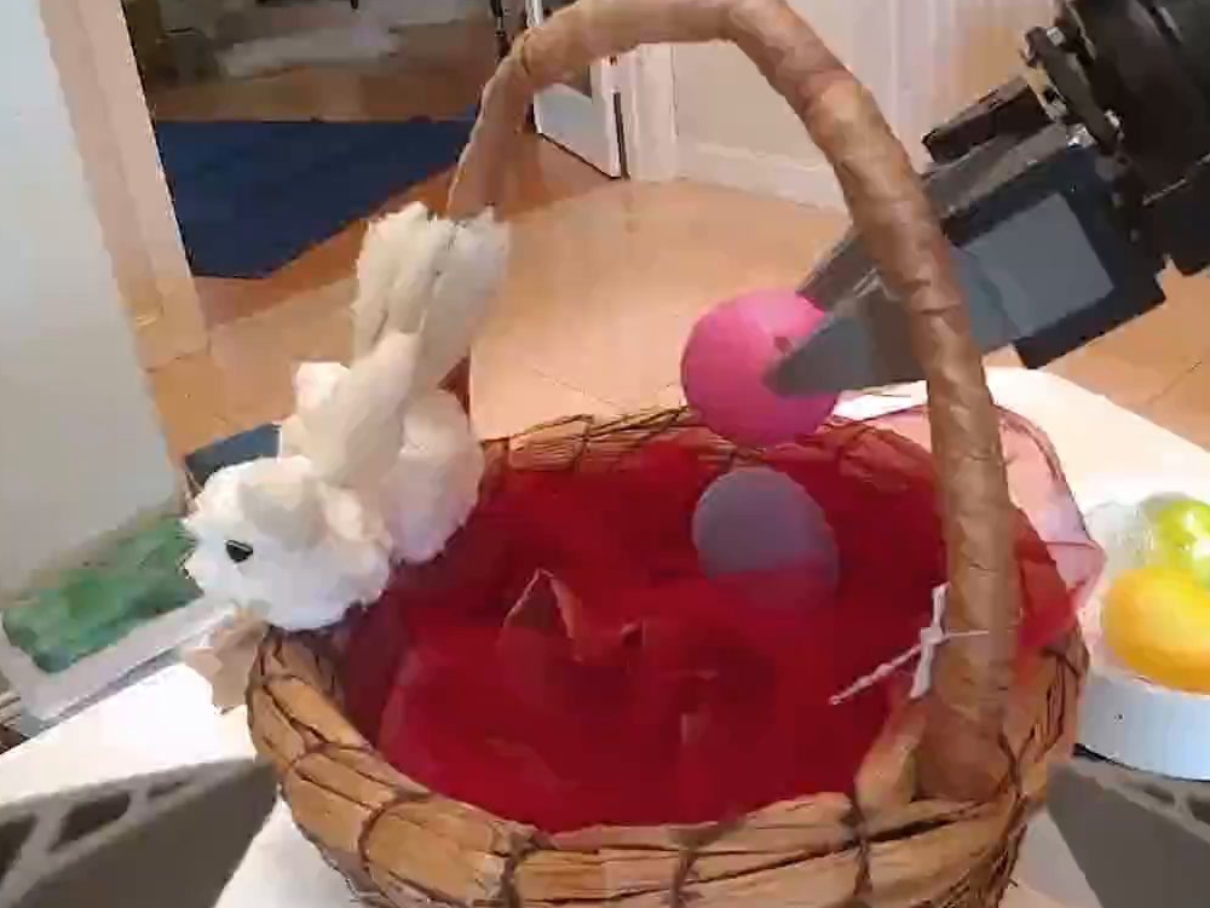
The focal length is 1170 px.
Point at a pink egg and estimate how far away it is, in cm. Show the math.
Pixel: (729, 348)
Opposite edges: (741, 295), (769, 444)
Apparent size = sqrt((769 - 741)**2 + (444 - 295)**2) = 152 px
Real size ~ 3.9 cm
Distance = focal length * real size / apparent size = 1170 * 3.9 / 152 = 30.0 cm
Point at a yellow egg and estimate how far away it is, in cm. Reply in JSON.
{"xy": [1170, 632], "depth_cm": 41.6}
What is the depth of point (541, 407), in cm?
246.5
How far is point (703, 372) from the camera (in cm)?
29.7
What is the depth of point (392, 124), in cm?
456.8
